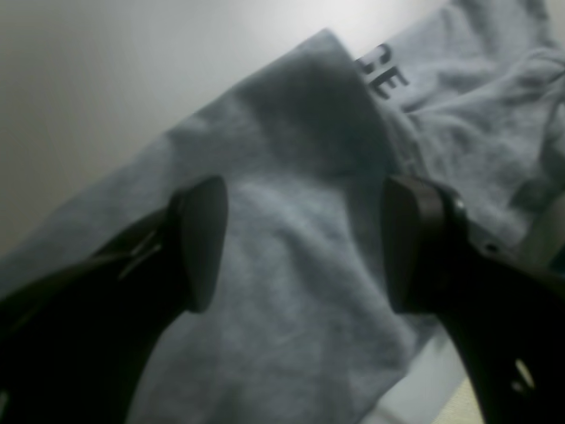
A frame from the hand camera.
What distance separates the letters near (x=383, y=77) from pixel (x=228, y=92) in inches? A rough figure will do.
Answer:
5 in
Depth check: which is nearer the camera, pixel (x=551, y=132) or pixel (x=198, y=133)?
Answer:
pixel (x=198, y=133)
